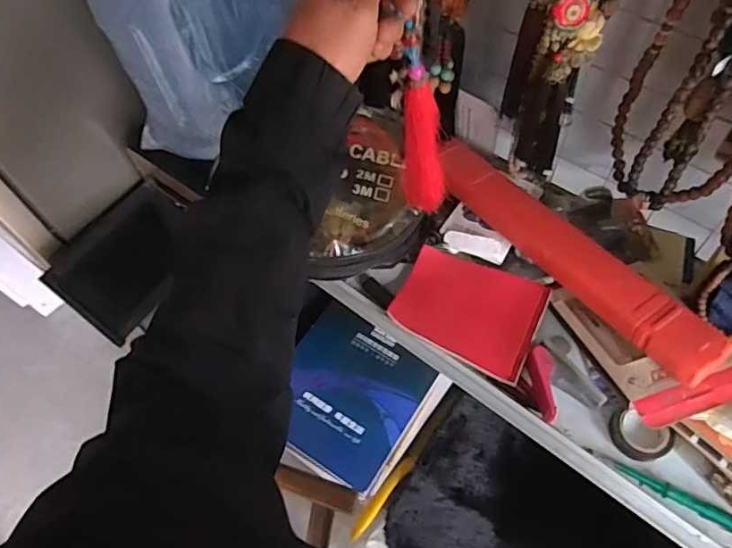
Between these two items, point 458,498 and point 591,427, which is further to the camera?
point 458,498

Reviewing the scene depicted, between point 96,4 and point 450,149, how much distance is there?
0.50 meters

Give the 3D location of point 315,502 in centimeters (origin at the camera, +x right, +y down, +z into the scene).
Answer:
(-7.8, 35.7, 85.9)

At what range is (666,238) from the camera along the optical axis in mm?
704

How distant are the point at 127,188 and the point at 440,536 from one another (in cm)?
94.5

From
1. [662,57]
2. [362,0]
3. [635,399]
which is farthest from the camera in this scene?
[662,57]

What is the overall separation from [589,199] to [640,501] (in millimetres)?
363

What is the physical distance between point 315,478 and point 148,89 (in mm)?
658

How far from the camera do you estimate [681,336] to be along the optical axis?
53.2cm

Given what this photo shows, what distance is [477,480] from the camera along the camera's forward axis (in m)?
1.13

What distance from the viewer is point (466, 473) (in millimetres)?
1139

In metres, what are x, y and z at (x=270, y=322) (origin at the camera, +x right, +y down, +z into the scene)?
(-0.070, 0.036, 0.402)

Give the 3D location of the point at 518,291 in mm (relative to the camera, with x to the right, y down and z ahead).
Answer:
(187, 21, 663)

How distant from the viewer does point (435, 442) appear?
1.19m

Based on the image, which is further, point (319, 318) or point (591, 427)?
point (319, 318)

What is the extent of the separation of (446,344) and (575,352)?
0.15m

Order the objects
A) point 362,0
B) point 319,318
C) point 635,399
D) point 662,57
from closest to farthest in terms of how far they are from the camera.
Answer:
point 362,0 → point 635,399 → point 662,57 → point 319,318

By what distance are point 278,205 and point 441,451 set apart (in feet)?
3.06

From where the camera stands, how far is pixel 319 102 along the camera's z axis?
14.70 inches

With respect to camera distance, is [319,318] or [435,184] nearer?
[435,184]

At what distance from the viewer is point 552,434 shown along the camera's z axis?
60.3 cm

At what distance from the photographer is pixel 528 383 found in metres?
0.61

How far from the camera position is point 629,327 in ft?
1.84
